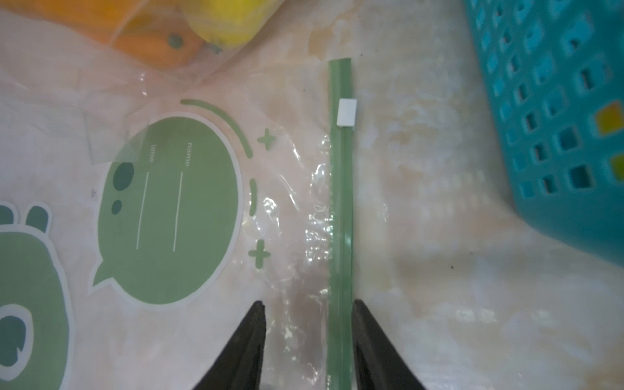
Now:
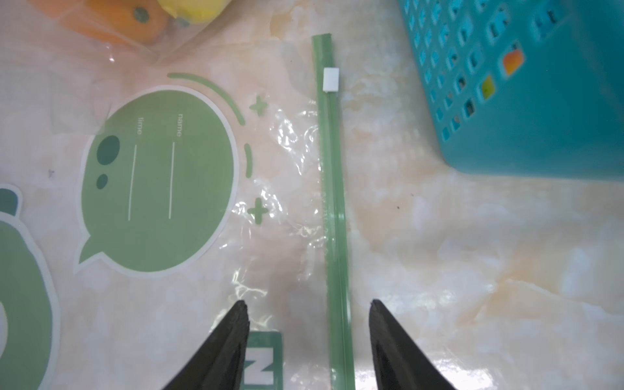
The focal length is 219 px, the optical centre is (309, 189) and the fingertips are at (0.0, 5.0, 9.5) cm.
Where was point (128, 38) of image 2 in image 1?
[157, 66]
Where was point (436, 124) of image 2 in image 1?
[511, 171]
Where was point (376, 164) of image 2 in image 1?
[427, 211]
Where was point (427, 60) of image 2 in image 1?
[506, 92]
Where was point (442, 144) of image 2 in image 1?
[518, 197]
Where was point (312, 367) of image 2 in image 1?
out of view
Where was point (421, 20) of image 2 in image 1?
[502, 42]
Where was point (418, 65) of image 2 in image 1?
[490, 93]
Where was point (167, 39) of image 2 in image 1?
[196, 65]
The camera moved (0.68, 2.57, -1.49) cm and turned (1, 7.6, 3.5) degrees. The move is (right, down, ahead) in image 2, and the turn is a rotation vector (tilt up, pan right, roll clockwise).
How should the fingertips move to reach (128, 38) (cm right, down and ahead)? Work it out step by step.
Same point in image 1: (157, 66)
Lens distortion: small
Corrected for the turn = (157, 66) rotated by (-1, -7.6, -3.5) degrees = (103, 69)
Parallax in y = 69 - 38 = 31 px
Pixels from centre = 69 - 189 = -120 px
Depth = (focal length * move down - pixels from centre * move ahead) / parallax = (219 * 2.57 - (-120) * (-1.49)) / 31 = (562.83 - 178.8) / 31 = 384.03 / 31 = 12.4 cm
Right of the camera ≈ -10.3 cm
Down from the camera ≈ -8.0 cm
Offset = (right, down, depth) - fingertips = (-10.3, -8.0, 12.4) - (0.0, 5.0, 9.5) = (-10.3, -13.0, 2.9) cm
If I closed now, would that point be between the fingertips? no
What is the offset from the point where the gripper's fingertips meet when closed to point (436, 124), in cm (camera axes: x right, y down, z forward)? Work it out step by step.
Same point in image 1: (511, 171)
Lens distortion: small
Corrected for the turn = (511, 171) rotated by (-1, -7.6, -3.5) degrees = (461, 166)
Parallax in y = 166 - 124 = 42 px
Pixels from centre = 166 - 189 = -23 px
Depth = (focal length * move down - pixels from centre * move ahead) / parallax = (219 * 2.57 - (-23) * (-1.49)) / 42 = (562.83 - 34.27) / 42 = 528.56 / 42 = 12.6 cm
Right of the camera ≈ 7.3 cm
Down from the camera ≈ -3.5 cm
Offset = (right, down, depth) - fingertips = (7.3, -3.5, 12.6) - (0.0, 5.0, 9.5) = (7.3, -8.5, 3.1) cm
If I closed now, would that point be between the fingertips? no
